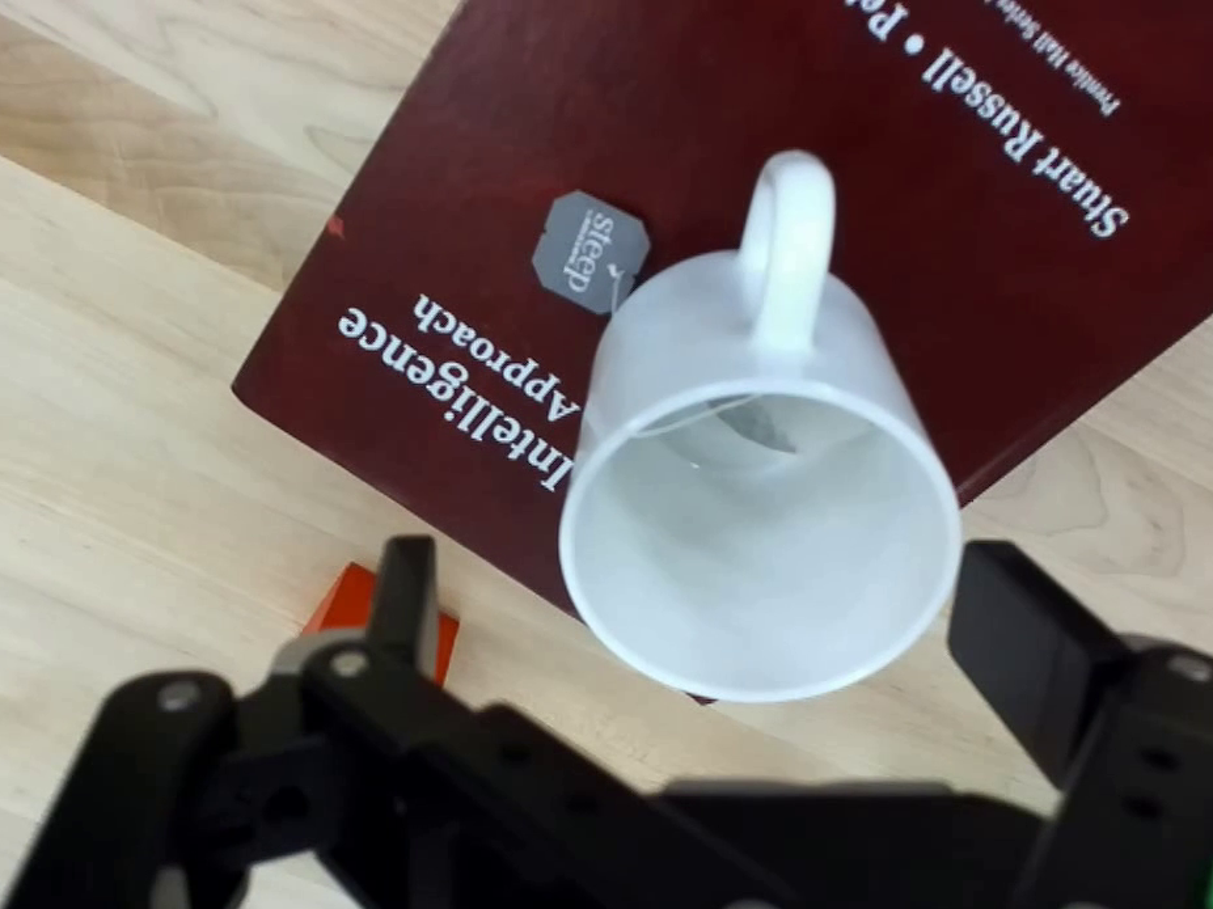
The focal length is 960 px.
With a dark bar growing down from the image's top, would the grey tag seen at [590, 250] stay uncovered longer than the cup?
No.
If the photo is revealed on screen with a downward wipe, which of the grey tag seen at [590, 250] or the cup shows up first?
The grey tag.
